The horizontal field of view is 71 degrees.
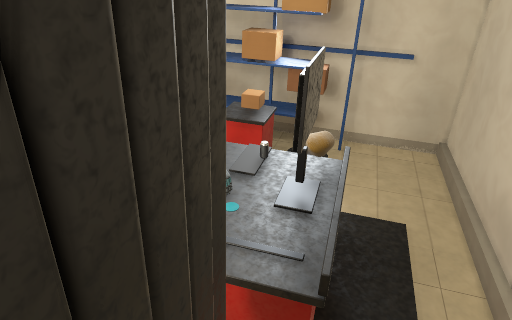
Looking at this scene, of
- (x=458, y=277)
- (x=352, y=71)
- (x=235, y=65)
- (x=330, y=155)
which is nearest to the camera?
(x=458, y=277)

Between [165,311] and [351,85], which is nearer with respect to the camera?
[165,311]

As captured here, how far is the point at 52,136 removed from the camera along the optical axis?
15.31 inches

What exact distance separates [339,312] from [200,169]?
204.7 cm

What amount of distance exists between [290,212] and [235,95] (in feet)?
11.83

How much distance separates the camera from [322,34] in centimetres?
464.3

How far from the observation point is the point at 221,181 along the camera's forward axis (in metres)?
1.04

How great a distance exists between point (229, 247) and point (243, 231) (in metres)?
0.14

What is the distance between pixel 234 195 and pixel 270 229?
37.6 centimetres

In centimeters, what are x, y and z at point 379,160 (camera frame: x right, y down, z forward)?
(159.1, 0.6, 463.5)

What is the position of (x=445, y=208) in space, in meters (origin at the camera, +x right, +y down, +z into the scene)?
(1.943, 0.497, 3.689)

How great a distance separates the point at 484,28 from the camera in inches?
157.86

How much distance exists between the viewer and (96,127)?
450 millimetres

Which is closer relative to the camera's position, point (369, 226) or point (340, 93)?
point (369, 226)

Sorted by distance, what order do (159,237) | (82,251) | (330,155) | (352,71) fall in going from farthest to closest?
(330,155)
(352,71)
(159,237)
(82,251)

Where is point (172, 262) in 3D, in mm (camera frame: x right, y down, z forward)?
(-170, 209, 733)

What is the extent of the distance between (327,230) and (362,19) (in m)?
3.44

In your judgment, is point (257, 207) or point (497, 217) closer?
point (257, 207)

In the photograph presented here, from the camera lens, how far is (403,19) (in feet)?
14.14

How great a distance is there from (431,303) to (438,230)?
967 mm

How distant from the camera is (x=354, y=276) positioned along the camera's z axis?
9.061 ft

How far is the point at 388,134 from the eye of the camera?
194.59 inches

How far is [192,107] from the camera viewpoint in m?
0.73
